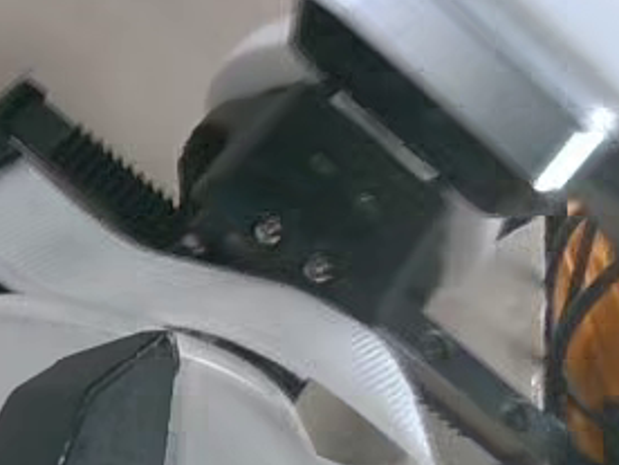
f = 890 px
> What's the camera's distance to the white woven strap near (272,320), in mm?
125 mm.
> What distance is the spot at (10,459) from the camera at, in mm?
70 mm.
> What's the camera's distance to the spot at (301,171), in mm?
140 mm.
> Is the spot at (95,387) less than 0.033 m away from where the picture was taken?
No.
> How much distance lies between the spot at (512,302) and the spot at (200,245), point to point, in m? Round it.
0.23 m.
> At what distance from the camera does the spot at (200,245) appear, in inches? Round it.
6 in.
